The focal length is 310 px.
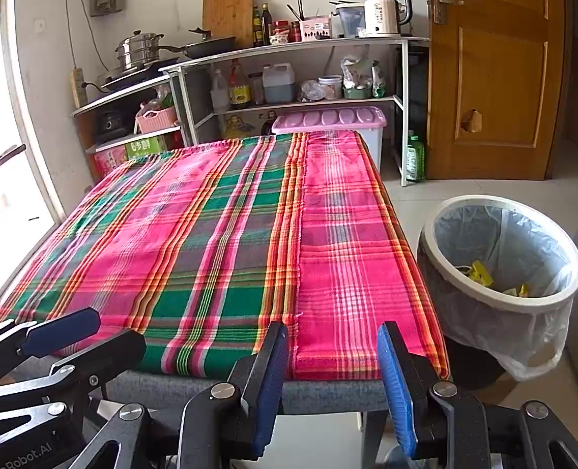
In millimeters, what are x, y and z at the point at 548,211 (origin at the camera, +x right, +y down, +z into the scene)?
(1239, -136, 1130)

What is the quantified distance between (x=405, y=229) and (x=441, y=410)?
3.907ft

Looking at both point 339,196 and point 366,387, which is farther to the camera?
point 339,196

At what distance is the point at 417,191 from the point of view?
139.8cm

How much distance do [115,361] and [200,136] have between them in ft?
5.121

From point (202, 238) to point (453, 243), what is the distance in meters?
0.388

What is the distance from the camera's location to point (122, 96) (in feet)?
4.272

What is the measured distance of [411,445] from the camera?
0.191 feet

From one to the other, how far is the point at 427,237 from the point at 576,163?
7.613 ft

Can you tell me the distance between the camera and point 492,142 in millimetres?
1299

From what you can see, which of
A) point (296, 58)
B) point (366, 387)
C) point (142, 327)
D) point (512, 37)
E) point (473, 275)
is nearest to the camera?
point (366, 387)

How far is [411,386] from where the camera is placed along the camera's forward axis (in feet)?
0.244

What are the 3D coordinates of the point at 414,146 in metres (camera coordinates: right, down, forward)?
(0.585, -0.427, 1.362)

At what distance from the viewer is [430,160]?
141.3 centimetres

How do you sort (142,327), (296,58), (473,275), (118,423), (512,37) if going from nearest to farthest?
(118,423), (142,327), (473,275), (512,37), (296,58)

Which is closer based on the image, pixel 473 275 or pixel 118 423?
pixel 118 423

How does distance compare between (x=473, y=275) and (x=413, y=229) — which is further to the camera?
(x=413, y=229)

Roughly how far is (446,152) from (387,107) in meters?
0.423

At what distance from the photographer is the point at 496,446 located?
5.3 centimetres

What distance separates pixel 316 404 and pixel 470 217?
403mm

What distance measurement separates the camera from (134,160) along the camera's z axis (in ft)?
2.316

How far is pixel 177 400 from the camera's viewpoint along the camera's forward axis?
21.4 centimetres

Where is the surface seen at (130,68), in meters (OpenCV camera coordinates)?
(-0.857, -0.869, 1.325)
